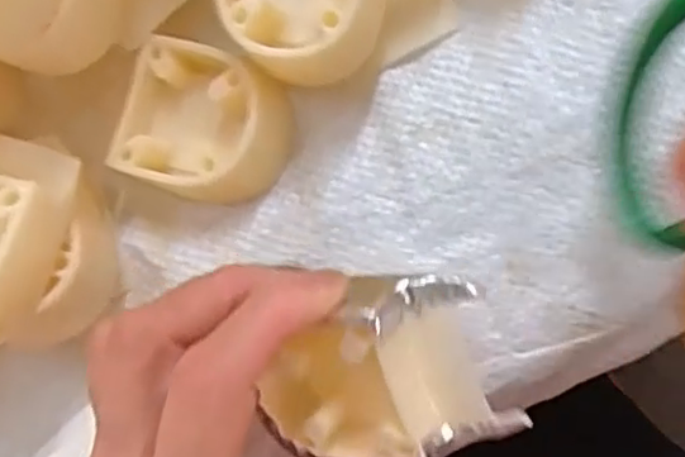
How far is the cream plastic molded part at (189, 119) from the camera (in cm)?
25.8
